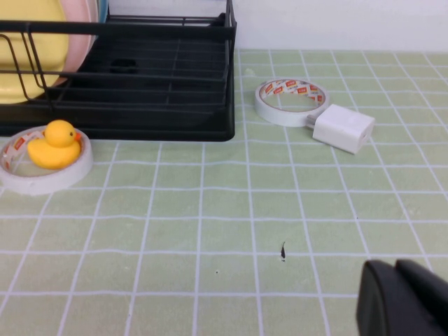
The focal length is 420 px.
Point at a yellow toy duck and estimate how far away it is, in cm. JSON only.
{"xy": [57, 150], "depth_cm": 43.5}
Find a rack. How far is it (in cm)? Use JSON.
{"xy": [152, 80], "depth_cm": 51.8}
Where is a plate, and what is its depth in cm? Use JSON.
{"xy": [52, 45], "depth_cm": 46.4}
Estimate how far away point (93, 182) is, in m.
0.434
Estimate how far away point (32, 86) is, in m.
0.474
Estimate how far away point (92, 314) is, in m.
0.323
